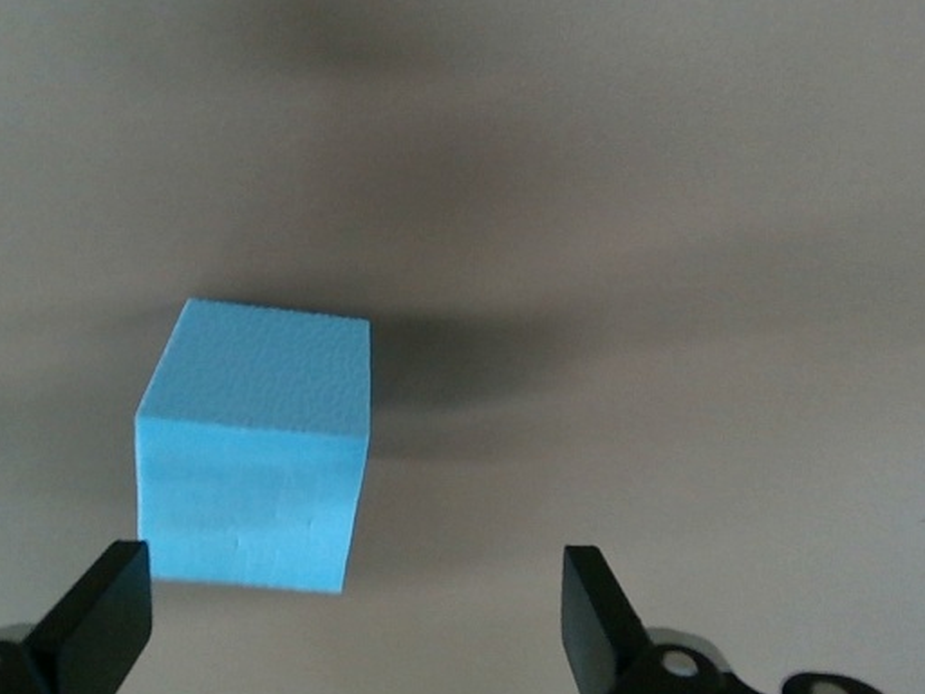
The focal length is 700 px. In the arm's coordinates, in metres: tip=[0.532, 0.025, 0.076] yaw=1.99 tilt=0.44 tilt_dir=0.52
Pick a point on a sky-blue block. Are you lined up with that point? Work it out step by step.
Sky-blue block: pixel (255, 407)
Where the gripper would land: (358, 460)
Error right in the image ≈ -0.028 m
Error up in the image ≈ 0.013 m
Image right, in the arm's axes = (cos(yaw), sin(yaw)) = (cos(1.99), sin(1.99)) = (-0.407, 0.913)
Image up, in the arm's axes = (-sin(yaw), cos(yaw)) = (-0.913, -0.407)
Move = error right × image right + error up × image up = -0.028 × (-0.407, 0.913) + 0.013 × (-0.913, -0.407) = (0.000, -0.031) m
Goal = tip + move = (0.532, 0.025) + (0.000, -0.031) = (0.532, -0.006) m
Distance to move = √(0.000² + (-0.031)²) = 0.031 m
Lined up (within 0.02 m)? 0.031 ≥ 0.02, so no
